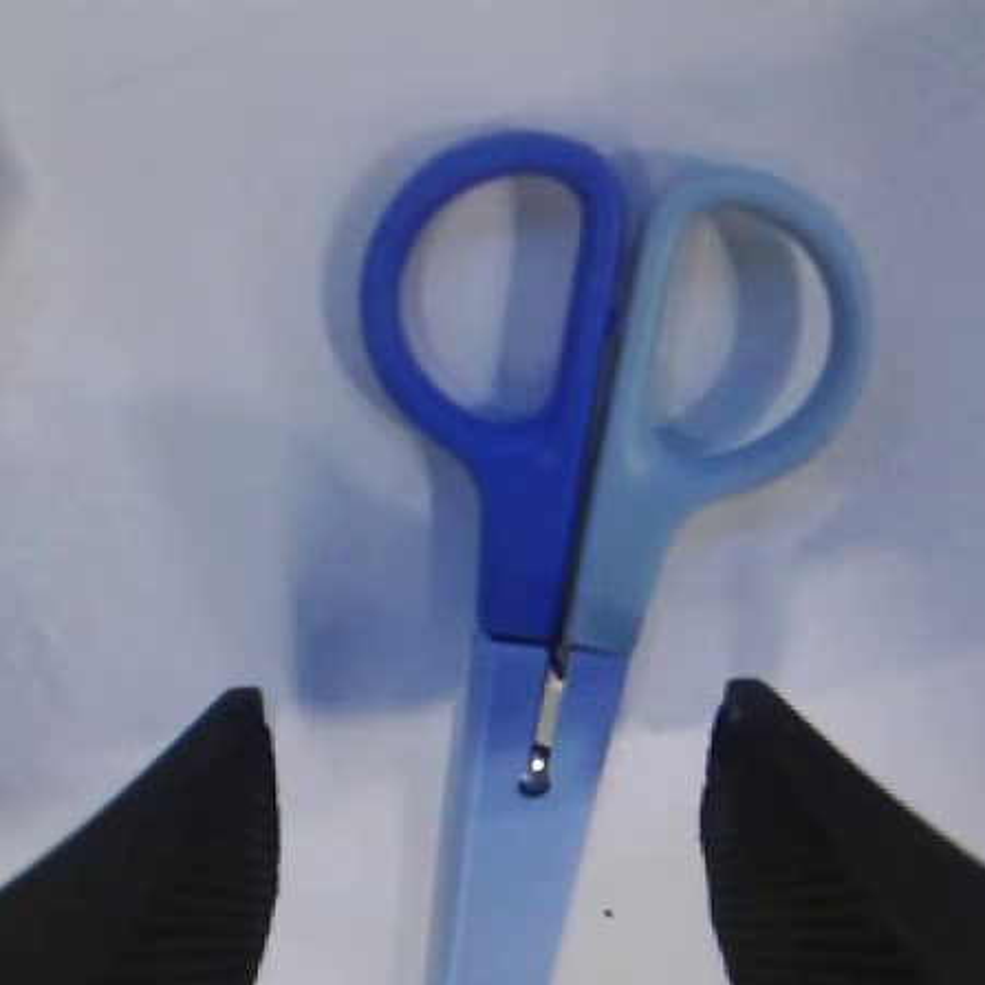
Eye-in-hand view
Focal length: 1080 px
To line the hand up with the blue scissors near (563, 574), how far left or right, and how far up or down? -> right by 0.9 centimetres; up by 1.4 centimetres
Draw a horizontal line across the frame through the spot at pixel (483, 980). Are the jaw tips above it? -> yes
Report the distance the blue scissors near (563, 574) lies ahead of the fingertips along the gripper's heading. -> 0.6 centimetres
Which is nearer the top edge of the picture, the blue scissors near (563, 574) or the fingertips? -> the blue scissors near (563, 574)
